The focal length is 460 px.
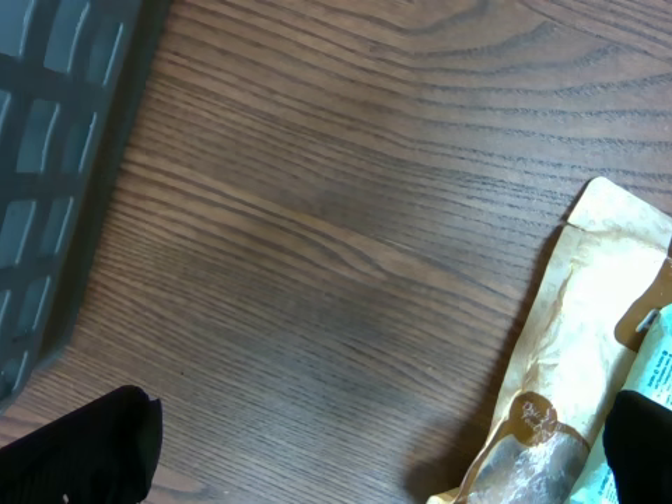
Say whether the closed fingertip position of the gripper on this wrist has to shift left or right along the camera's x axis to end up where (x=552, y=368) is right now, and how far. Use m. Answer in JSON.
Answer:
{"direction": "right", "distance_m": 0.088}

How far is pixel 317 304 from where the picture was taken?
0.763ft

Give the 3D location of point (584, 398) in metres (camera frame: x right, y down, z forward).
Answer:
(0.107, 0.063, 0.187)

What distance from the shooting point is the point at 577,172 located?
203 mm

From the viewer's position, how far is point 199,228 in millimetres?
238

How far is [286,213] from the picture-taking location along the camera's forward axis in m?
0.229

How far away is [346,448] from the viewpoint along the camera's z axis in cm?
24.0

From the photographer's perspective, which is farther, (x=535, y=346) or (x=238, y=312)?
(x=238, y=312)

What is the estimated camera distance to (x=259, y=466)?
250 mm

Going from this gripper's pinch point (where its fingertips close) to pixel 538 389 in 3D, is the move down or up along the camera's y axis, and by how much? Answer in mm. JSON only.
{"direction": "down", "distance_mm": 26}

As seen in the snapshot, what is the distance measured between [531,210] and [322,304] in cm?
11.2

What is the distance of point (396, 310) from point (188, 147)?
0.433 ft

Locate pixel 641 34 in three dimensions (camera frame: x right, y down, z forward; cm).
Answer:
(13.7, -9.7, 19.1)

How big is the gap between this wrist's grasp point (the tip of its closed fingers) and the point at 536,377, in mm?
129

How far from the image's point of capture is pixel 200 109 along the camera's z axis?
0.753ft

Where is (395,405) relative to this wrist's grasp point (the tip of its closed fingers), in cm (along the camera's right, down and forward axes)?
(2.4, 4.5, 13.8)

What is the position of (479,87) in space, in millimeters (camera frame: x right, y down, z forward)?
(67, -76, 206)

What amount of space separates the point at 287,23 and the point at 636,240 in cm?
18.9

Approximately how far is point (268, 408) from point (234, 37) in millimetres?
188

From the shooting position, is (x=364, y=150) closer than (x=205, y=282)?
Yes

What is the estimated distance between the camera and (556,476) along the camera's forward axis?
18.6 centimetres

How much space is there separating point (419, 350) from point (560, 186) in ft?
0.342

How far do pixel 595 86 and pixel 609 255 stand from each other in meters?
0.077

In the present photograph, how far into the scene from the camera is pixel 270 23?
219 mm

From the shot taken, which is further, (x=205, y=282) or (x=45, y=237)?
(x=205, y=282)
